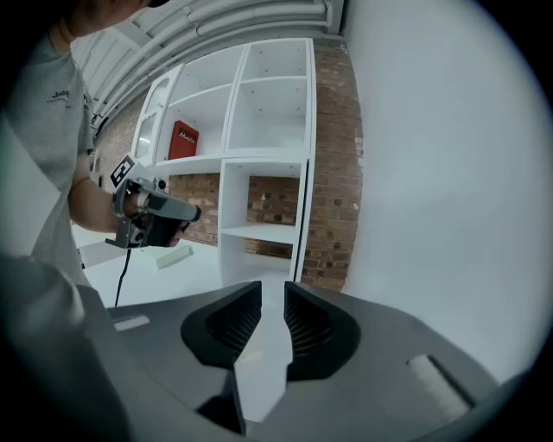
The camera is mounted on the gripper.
Tell me the distance between the camera and the brick wall located at x=332, y=180. Use a full sentence. -> Judging by eye, the brick wall located at x=332, y=180 is 64.2 cm from the camera.
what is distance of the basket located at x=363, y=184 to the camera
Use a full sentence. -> I can't spot any basket.
